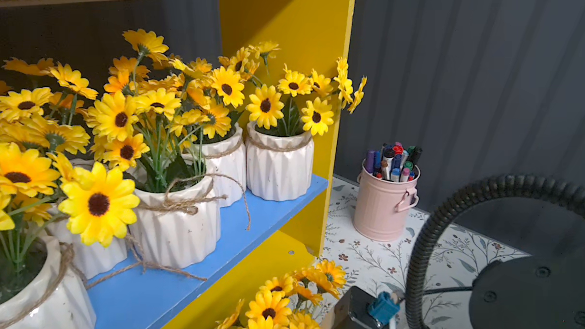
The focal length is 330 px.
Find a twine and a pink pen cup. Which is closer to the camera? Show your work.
Twine: pixel (253, 142), depth: about 39.4 cm
Pink pen cup: pixel (386, 201), depth: about 53.8 cm
Depths: 39.4 < 53.8
Closer to the camera: twine
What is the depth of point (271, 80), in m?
0.413
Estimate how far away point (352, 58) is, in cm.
68.1
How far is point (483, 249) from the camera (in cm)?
57.0
